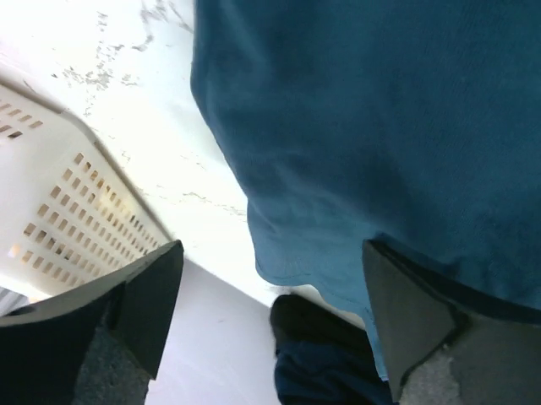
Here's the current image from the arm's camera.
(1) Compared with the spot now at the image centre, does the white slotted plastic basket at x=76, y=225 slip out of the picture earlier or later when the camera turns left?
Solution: Later.
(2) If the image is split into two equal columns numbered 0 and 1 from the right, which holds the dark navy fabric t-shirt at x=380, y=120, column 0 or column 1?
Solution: Column 0.
